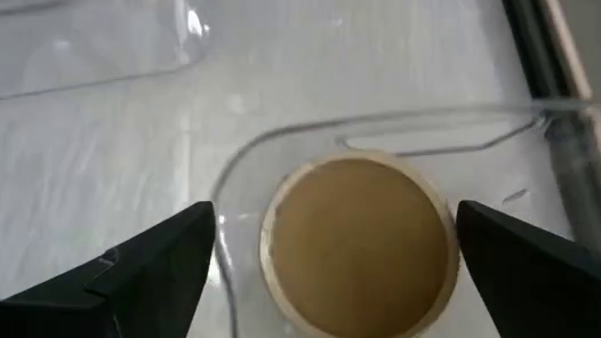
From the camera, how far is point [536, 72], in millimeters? around 249mm
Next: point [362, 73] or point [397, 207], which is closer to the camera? point [397, 207]
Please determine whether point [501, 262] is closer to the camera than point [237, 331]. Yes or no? yes
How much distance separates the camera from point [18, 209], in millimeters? around 238mm
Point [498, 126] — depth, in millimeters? around 246mm
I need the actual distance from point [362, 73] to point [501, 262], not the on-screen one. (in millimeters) around 194mm
